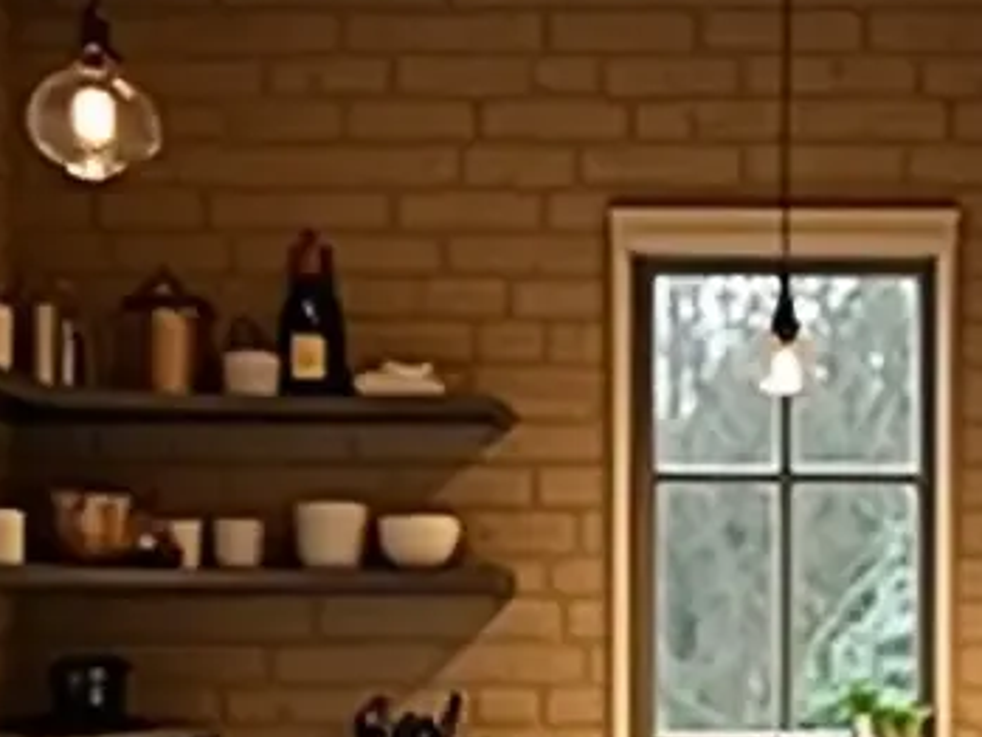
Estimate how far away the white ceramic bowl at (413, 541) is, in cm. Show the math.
Edge pixels: (374, 541), (465, 541)
Physical size ~ 17.6 cm
Size in pixels = 465 - 374 = 91 px
Focal length ~ 2650 px
Depth = focal length * physical size / size in pixels = 2650 * 17.6 / 91 = 512.5 cm
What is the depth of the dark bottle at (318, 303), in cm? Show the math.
Edge pixels: (303, 231), (317, 395)
Physical size ~ 31.3 cm
Size in pixels = sqrt((317 - 303)**2 + (395 - 231)**2) = 165 px
Depth = focal length * physical size / size in pixels = 2650 * 31.3 / 165 = 502.7 cm
